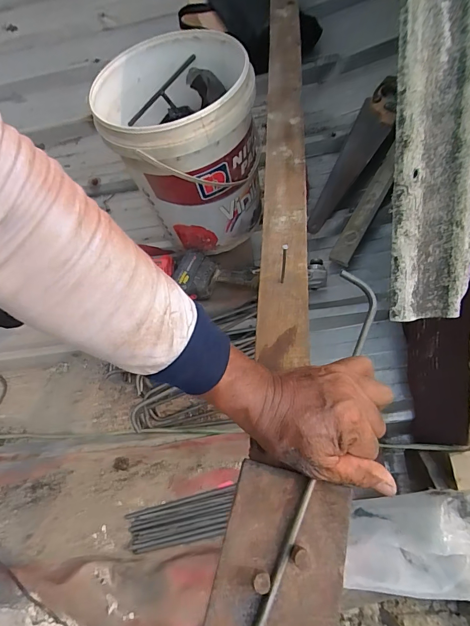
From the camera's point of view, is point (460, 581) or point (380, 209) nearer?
point (460, 581)

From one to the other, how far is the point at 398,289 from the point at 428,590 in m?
0.51

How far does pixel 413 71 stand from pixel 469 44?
0.08 metres

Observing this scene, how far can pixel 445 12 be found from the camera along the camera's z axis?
0.43 meters

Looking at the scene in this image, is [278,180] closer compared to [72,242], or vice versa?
[72,242]

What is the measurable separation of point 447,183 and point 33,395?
1.00 metres

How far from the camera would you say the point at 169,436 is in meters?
0.81

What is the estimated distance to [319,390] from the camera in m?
0.31

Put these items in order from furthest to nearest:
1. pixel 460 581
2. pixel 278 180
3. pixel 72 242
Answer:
pixel 460 581, pixel 278 180, pixel 72 242

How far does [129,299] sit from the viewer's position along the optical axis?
24.7 centimetres

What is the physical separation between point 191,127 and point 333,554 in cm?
61.9

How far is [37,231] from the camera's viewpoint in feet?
0.70

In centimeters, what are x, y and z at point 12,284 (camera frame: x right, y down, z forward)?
(-13.6, -1.7, 22.3)

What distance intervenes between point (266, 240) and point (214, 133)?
0.936ft

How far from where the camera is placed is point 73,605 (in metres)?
0.68

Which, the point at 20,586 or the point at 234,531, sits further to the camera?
the point at 20,586

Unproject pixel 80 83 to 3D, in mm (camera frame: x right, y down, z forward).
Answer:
(-537, -796, 1266)

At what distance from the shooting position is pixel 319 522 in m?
0.31

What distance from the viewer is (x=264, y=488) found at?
326mm

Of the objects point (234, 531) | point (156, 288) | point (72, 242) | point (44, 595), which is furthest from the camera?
point (44, 595)

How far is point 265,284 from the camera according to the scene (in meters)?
0.45

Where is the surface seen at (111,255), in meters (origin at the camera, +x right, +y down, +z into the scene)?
(-0.081, -0.038, 0.239)

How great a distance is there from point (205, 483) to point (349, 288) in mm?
549
